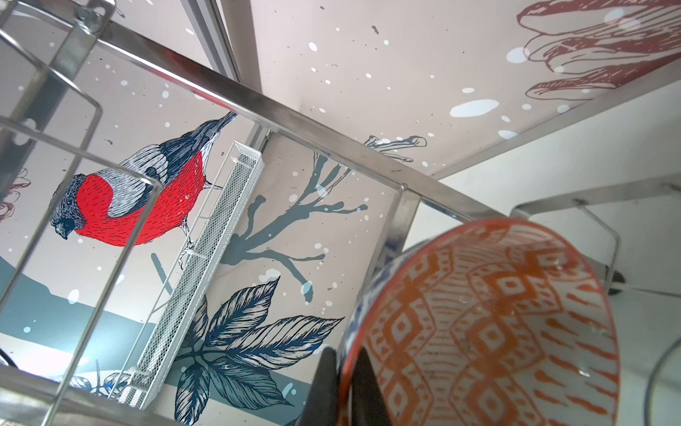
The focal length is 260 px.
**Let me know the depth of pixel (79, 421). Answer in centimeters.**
11.3 centimeters

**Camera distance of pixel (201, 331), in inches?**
21.2 inches

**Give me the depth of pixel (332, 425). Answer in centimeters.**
6.3 centimeters

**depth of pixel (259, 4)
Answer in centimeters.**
34.1 centimeters

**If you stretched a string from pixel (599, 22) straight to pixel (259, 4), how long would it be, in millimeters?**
358 millimeters

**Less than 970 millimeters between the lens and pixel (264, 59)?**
yes

